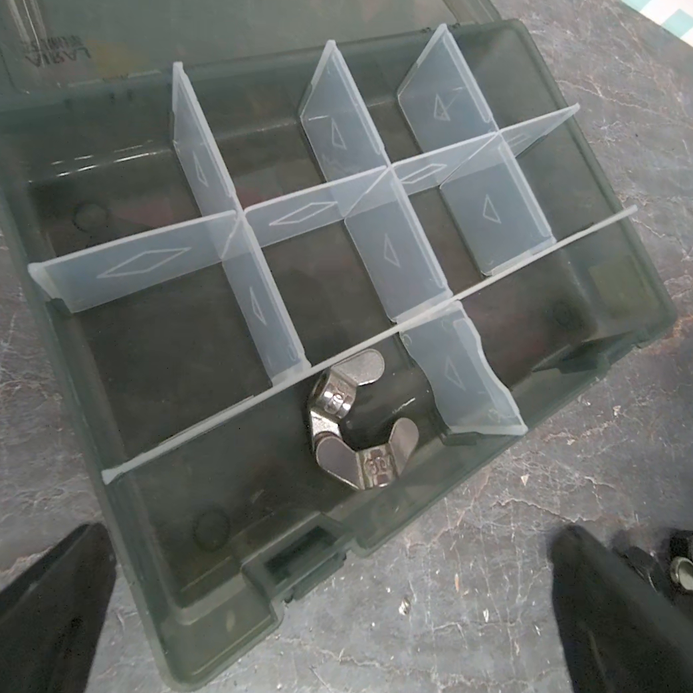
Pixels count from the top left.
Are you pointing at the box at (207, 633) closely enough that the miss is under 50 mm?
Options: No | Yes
No
